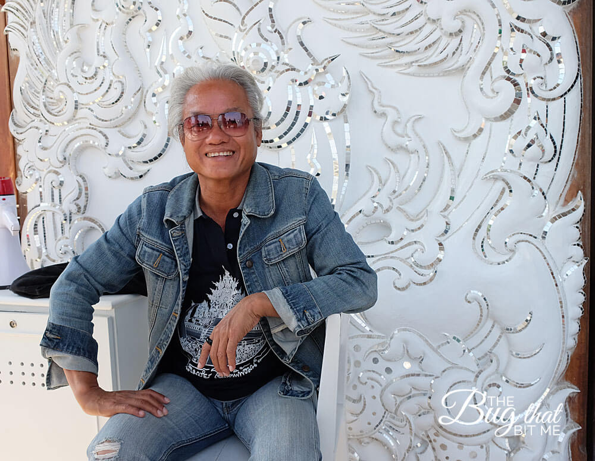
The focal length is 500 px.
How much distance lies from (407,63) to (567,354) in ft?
3.93

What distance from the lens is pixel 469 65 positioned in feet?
5.90

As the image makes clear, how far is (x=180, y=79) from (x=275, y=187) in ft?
1.34

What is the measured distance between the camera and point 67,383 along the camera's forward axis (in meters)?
1.40

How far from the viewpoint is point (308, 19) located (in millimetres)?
1919

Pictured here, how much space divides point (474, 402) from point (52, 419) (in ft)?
4.98

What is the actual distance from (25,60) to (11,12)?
230 mm

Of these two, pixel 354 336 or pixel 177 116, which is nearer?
pixel 177 116

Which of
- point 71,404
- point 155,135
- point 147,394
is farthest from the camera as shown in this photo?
point 155,135

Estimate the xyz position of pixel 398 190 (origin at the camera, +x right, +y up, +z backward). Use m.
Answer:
(0.38, 0.15, -1.89)

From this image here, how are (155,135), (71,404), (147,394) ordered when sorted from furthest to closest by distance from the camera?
(155,135) > (71,404) > (147,394)

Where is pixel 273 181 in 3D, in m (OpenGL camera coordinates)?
(-0.07, 0.14, -1.50)

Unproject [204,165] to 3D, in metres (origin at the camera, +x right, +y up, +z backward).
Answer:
(-0.26, 0.18, -1.42)

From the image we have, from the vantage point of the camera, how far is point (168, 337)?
1.43 metres

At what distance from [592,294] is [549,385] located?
0.37 meters

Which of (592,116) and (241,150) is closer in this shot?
(241,150)

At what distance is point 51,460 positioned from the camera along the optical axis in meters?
1.77

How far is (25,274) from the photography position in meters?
1.88

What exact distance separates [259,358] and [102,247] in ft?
1.81

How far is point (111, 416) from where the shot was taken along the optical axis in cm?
129

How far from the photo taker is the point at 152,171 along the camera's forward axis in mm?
2166

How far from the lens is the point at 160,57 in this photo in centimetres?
210

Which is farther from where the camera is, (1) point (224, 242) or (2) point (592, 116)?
(2) point (592, 116)
